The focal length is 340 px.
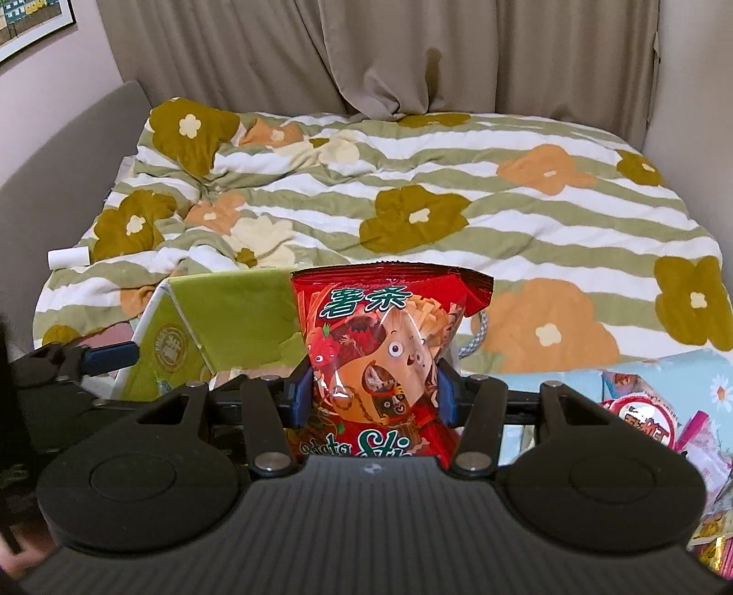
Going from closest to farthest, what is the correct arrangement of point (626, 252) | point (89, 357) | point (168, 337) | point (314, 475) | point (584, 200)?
point (314, 475) < point (89, 357) < point (168, 337) < point (626, 252) < point (584, 200)

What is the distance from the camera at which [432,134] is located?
920 millimetres

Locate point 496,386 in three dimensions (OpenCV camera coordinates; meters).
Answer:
(0.036, 0.029, 0.090)

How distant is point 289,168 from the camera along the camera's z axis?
2.935 ft

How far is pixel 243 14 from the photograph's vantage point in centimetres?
87.1

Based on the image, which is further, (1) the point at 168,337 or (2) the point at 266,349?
(2) the point at 266,349

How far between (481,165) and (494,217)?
9.00 inches

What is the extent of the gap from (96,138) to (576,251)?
1512 mm

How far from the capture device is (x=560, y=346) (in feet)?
1.652

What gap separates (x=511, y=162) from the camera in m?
0.826

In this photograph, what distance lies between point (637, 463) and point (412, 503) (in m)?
0.045

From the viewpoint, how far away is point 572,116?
102.9cm

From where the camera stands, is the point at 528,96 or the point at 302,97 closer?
the point at 528,96

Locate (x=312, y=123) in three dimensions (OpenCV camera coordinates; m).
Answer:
(-0.208, -0.568, 1.103)

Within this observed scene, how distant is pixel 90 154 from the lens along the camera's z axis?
0.828 meters

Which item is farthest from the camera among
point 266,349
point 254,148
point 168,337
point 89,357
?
point 254,148

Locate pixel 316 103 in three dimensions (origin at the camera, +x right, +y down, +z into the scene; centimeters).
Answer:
(-21.5, -70.5, 118.5)

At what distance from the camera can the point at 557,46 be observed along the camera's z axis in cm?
84.3

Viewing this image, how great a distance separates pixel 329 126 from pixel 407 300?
3.634 ft

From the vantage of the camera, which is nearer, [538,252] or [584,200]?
[538,252]

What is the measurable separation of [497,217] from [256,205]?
0.592 metres

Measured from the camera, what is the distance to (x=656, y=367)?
0.935 ft

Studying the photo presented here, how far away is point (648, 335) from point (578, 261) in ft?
0.716
